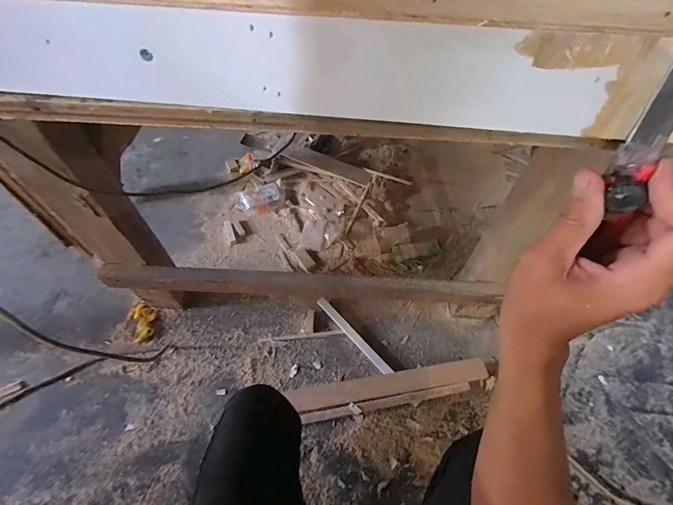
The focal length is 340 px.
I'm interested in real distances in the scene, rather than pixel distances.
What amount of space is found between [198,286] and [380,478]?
1.963 ft

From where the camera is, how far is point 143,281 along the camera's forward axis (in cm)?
83.2

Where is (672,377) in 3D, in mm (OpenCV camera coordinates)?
(854, 319, 878)

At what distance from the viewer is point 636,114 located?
17.7 cm

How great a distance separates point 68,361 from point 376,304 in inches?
33.34

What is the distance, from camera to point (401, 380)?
2.832 feet

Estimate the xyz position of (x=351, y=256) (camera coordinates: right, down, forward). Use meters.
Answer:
(0.049, 0.013, 1.101)

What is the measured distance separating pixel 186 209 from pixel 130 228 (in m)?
0.512

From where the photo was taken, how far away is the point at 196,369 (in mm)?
902

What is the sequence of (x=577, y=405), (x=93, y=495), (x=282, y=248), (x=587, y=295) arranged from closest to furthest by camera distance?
(x=587, y=295) < (x=93, y=495) < (x=577, y=405) < (x=282, y=248)

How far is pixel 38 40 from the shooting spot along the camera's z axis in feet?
0.789

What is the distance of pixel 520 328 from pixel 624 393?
35.71 inches

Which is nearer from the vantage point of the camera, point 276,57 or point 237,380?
point 276,57

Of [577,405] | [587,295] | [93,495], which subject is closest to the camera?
[587,295]

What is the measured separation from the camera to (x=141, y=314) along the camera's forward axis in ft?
3.258

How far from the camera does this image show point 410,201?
47.97 inches

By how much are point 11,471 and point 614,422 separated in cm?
138.5

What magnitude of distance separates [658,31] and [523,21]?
57 millimetres

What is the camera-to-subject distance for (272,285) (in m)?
0.837

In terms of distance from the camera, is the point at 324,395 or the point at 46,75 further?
the point at 324,395

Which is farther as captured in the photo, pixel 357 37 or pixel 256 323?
pixel 256 323

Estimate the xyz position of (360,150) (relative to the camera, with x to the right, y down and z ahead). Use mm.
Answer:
(90, -388, 1318)

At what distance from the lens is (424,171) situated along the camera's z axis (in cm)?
131.4
